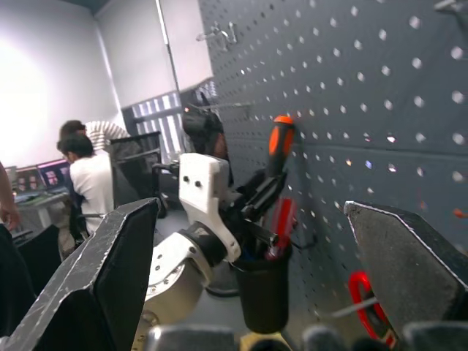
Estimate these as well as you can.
> For a two-finger grasp, how wide is the screwdriver at [281, 137]?
2.8 centimeters
> How big is the screwdriver at [281, 137] along its longest side?
8.0 centimeters
